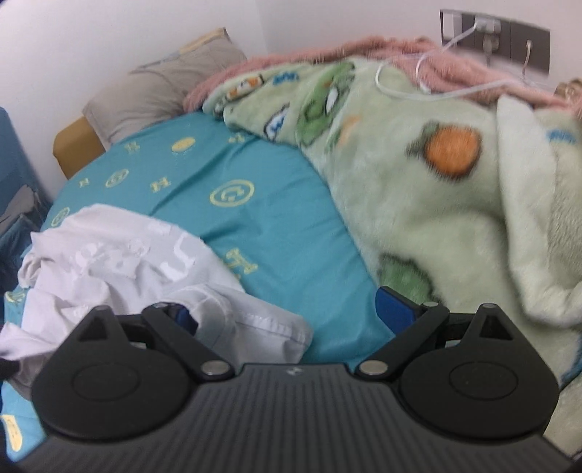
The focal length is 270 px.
(1) camera to pixel <420, 78> distance pls
In m, please.
Solution: Roughly 0.276 m.
(2) Which of pixel <104, 234> and pixel <516, 198> is at the greater distance from the camera?
Solution: Pixel <104, 234> sits farther back.
(3) Check which of pixel <335, 69> and pixel <307, 57> is farther from the camera.
Solution: Pixel <307, 57>, I'd say.
(4) Of pixel <320, 108> and pixel <138, 121>, which is a longer way from the camera?
Solution: Pixel <138, 121> is the farther one.
